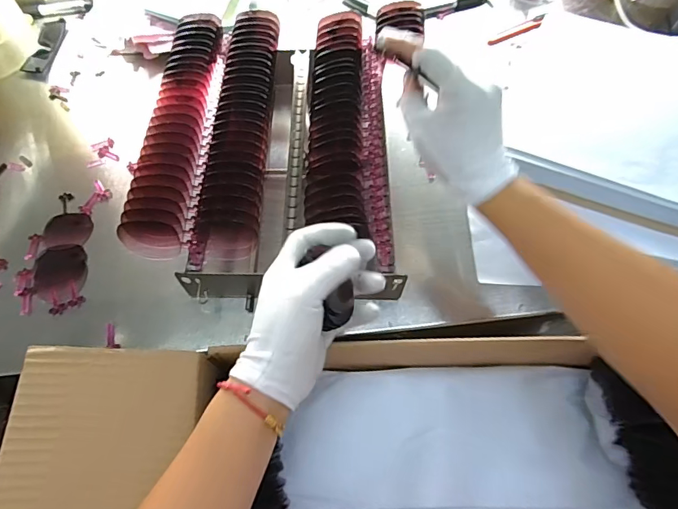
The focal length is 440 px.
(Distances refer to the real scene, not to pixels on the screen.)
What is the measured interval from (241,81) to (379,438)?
1.202ft

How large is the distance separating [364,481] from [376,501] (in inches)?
0.67

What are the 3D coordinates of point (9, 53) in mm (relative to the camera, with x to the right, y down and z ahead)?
(-489, -298, 583)

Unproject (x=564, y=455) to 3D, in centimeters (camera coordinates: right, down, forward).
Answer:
(18.7, 16.8, 41.8)

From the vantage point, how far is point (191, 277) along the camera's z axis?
0.402m

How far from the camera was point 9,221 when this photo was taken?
55.8 centimetres

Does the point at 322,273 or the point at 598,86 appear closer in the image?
the point at 322,273

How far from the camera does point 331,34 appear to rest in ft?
1.614

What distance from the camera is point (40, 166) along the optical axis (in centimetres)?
60.8

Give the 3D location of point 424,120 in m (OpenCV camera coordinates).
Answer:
(0.061, -0.102, 0.330)

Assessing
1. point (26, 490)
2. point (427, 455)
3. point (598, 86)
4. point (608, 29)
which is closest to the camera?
point (26, 490)

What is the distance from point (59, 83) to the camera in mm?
581

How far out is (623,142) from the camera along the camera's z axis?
0.511 m

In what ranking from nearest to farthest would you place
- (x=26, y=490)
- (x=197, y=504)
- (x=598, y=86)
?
(x=197, y=504), (x=26, y=490), (x=598, y=86)

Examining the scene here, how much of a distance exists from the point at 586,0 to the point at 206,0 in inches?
22.76

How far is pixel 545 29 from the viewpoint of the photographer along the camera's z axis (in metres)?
0.636

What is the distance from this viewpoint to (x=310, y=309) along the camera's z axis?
1.006ft

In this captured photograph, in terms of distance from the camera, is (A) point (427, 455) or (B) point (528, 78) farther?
(B) point (528, 78)

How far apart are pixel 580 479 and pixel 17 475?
1.432ft

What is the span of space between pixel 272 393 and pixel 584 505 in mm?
287

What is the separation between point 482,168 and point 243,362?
0.220 meters

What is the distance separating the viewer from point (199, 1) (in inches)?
24.44

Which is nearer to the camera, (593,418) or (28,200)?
(593,418)
